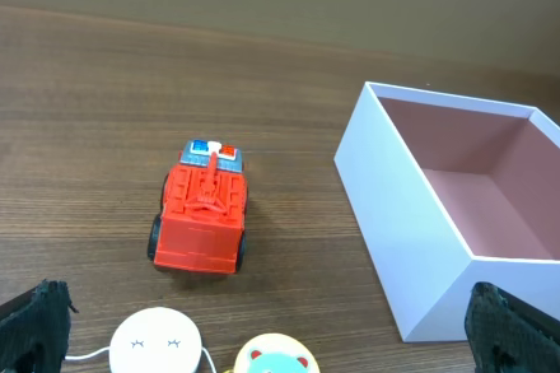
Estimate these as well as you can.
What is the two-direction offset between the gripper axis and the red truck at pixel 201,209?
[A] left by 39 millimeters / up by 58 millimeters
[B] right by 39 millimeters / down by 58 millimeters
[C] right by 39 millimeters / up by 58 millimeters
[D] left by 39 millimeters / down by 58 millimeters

[D]

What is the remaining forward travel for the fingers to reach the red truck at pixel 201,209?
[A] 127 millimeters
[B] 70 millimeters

[A]

